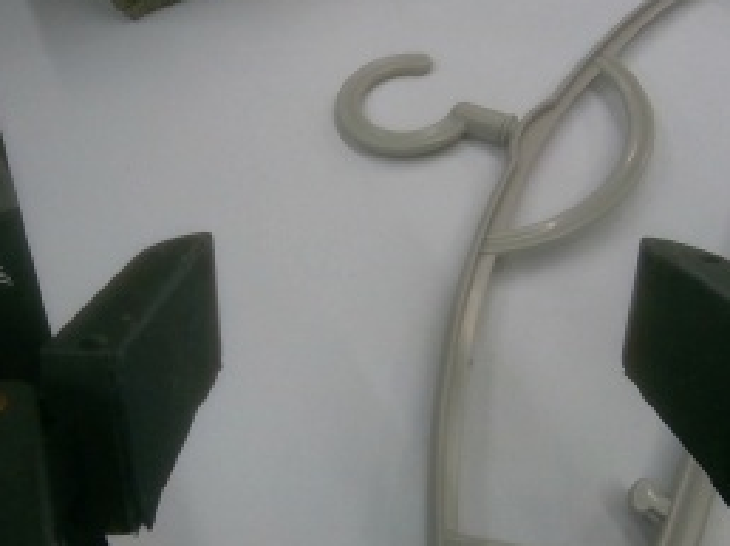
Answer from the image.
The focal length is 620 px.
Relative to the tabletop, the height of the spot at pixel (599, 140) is 0.000m.
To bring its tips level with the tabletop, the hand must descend 0.100m.
